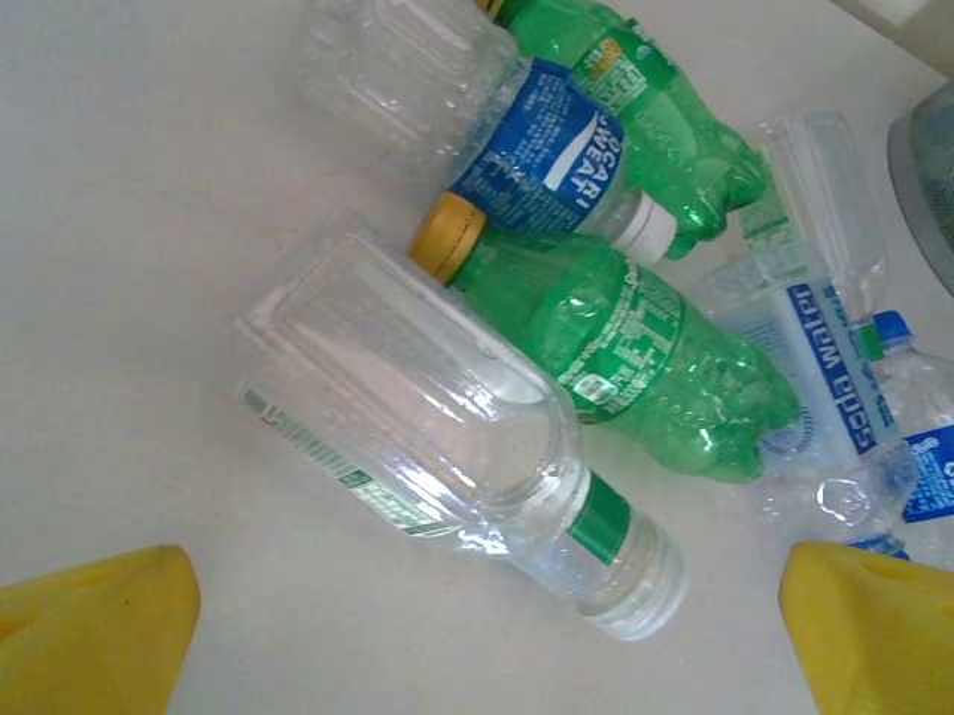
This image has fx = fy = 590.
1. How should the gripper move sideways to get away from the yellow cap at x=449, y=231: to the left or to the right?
right
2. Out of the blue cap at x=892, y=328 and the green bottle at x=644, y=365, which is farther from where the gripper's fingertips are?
the blue cap
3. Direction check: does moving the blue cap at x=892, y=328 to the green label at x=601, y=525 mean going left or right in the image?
left
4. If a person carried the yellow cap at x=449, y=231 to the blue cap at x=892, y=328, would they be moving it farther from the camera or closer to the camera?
farther
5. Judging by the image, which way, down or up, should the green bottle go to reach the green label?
down
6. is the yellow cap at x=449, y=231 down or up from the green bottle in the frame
up
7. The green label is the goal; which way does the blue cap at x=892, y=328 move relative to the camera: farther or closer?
closer
